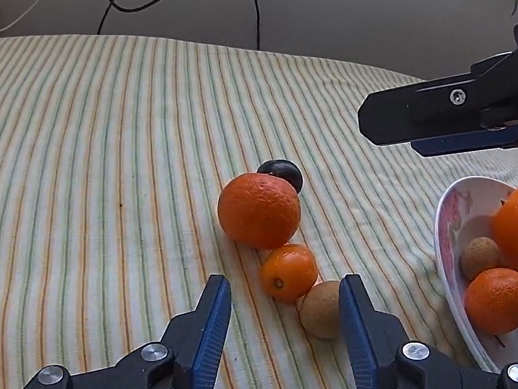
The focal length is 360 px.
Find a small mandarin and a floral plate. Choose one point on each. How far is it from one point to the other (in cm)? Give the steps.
Small mandarin: pixel (290, 271), depth ≈ 14.7 cm
Floral plate: pixel (450, 213), depth ≈ 19.1 cm
Difference in the image plane ≈ 9.6 cm
Depth difference = 19.1 − 14.7 = 4.4 cm
Straight-line distance = √(difference in the image plane² + depth difference²) = √(9.6² + 4.4²) = 10.6 cm
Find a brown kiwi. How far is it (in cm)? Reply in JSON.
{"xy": [319, 309], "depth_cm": 13.8}
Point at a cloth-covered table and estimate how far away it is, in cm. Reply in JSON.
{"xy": [32, 185], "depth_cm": 15.4}
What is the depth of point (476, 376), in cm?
6.6
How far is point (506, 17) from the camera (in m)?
0.524
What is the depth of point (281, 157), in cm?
23.0
